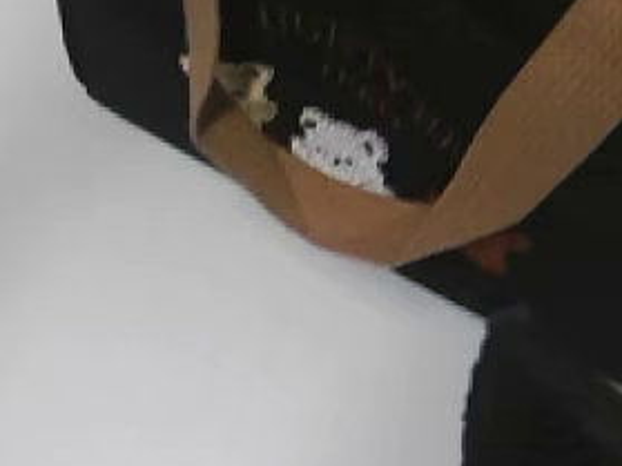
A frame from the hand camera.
Compare the point at x=117, y=335 with the point at x=522, y=438: which one is closer to the camera?
A: the point at x=522, y=438
B: the point at x=117, y=335

A

How far into the scene is the point at x=47, y=279, counting from the camera?
A: 286 millimeters
B: 972 millimeters
C: 646 millimeters
D: 430 millimeters

D

Does the point at x=406, y=306 or the point at x=484, y=23 sit farther from the camera?
A: the point at x=406, y=306
B: the point at x=484, y=23

A

